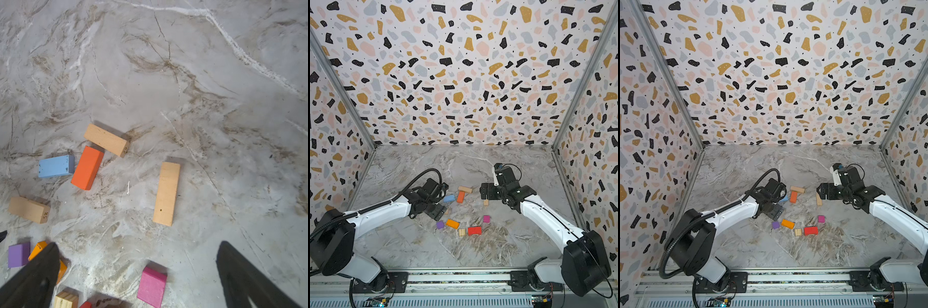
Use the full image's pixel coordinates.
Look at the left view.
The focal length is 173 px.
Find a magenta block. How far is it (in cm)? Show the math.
Pixel: (152, 286)
Edges: (139, 284), (164, 290)
Apparent span = √((164 - 139)² + (290 - 284)²) = 26 px
Physical span ≈ 3.0 cm
Depth = focal length · physical span / apparent span = 173 · 3.0 / 26 = 20.0 cm
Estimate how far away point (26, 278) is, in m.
0.069
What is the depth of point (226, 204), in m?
0.215
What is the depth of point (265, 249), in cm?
19.5
